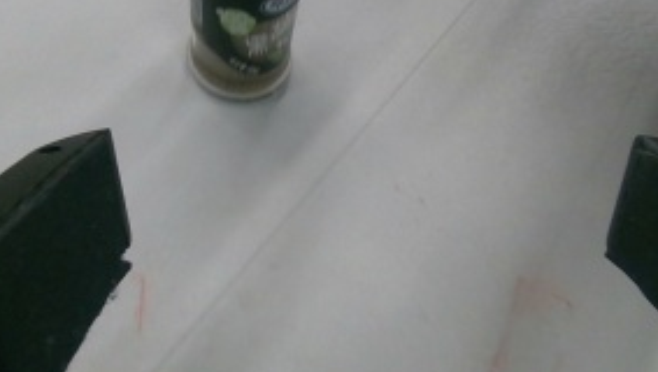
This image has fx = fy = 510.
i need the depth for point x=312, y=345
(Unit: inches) 6.7 inches
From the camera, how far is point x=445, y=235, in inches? 7.8 inches
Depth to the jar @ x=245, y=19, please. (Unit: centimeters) 16.1 centimeters
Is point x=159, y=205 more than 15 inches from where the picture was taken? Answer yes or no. no
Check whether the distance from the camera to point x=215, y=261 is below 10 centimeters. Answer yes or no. no
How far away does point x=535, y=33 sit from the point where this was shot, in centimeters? 25.7 centimeters
